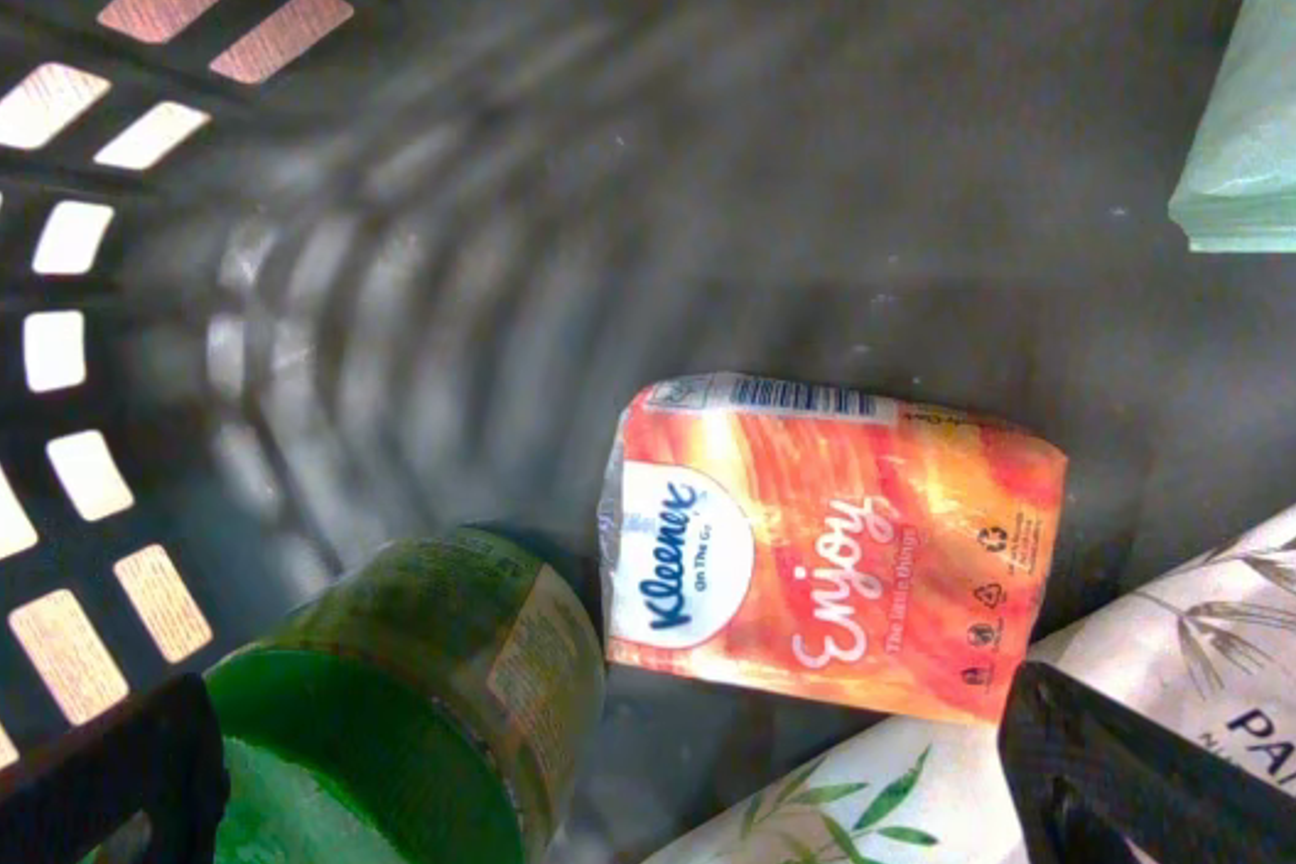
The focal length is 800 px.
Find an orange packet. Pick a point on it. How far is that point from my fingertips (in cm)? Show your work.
Where the fingertips would meet: pixel (610, 714), depth ≈ 9.5 cm
Orange packet: pixel (828, 516), depth ≈ 13.9 cm
Ahead = object depth − fingertip depth = 13.9 − 9.5 = 4.4 cm
Right of the fingertips ≈ 3.8 cm
Down from the fingertips ≈ -1.9 cm
Total distance = √(ahead² + right² + down²) = √(4.4² + 3.8² + (-1.9)²) = 6.1 cm
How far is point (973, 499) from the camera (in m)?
0.133
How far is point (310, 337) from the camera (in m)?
0.179
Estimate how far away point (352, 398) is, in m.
0.181
